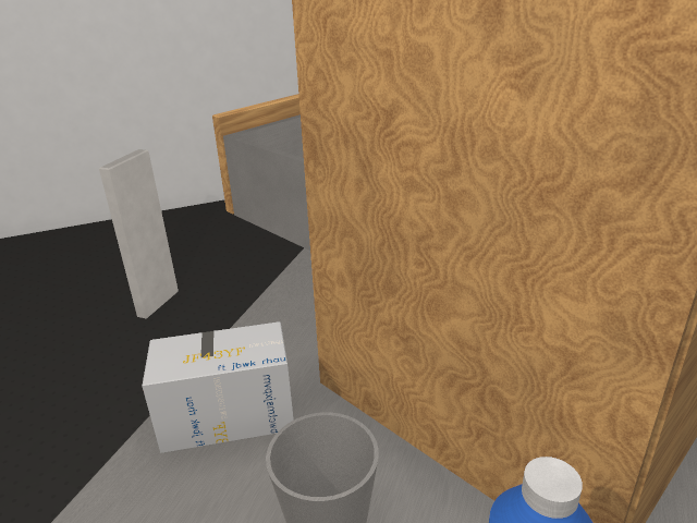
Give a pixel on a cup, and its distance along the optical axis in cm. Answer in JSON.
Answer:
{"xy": [323, 469], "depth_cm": 44.4}

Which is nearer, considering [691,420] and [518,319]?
[518,319]

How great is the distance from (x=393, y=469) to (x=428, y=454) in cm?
3.4

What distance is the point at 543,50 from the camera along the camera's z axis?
0.29 meters

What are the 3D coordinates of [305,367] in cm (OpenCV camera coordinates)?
(-4.6, 11.4, 60.8)

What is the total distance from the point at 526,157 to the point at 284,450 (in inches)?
10.43

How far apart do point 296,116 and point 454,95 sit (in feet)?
1.09

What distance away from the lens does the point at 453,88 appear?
1.118ft

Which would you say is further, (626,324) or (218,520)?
(218,520)

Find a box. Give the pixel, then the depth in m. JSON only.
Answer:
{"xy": [218, 386], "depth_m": 0.487}

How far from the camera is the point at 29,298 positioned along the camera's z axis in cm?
209.6

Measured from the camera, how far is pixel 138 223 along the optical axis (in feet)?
6.04

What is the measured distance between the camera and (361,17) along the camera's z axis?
0.37 meters

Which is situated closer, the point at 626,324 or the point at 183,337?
the point at 626,324

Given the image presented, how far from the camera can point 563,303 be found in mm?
341

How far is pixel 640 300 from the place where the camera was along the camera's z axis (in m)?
0.31

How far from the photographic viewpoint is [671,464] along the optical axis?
0.43 metres

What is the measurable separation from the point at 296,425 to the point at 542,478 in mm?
183

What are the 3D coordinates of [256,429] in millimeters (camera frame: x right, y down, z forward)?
(-84, 154, 519)
